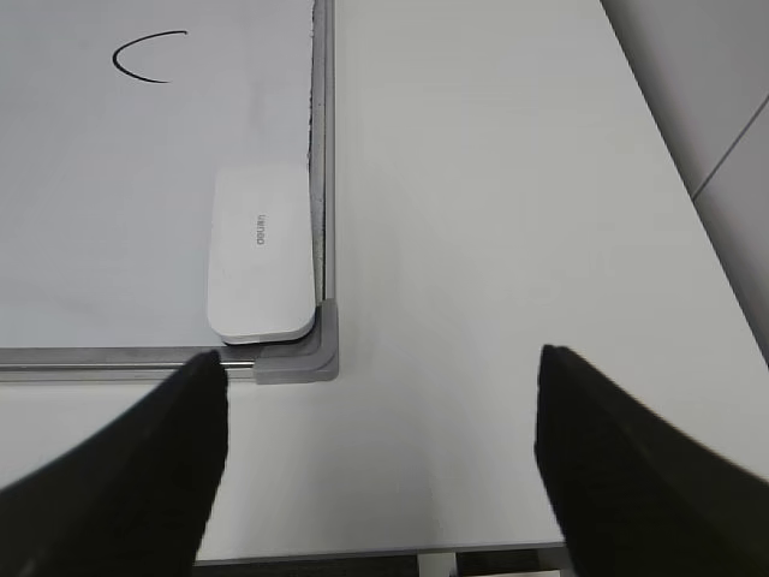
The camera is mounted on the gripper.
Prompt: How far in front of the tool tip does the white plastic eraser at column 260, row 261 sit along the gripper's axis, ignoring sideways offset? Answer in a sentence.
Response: The white plastic eraser at column 260, row 261 is 0.228m ahead.

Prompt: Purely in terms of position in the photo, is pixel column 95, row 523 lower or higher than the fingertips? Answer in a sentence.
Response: In the photo, pixel column 95, row 523 appears lower than the fingertips.

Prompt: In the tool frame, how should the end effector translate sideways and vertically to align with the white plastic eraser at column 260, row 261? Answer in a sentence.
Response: It's 0.069m to the left and 0.071m down in the gripper's frame.

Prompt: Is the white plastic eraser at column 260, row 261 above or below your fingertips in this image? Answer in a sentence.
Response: In the image, the white plastic eraser at column 260, row 261 is above the fingertips.

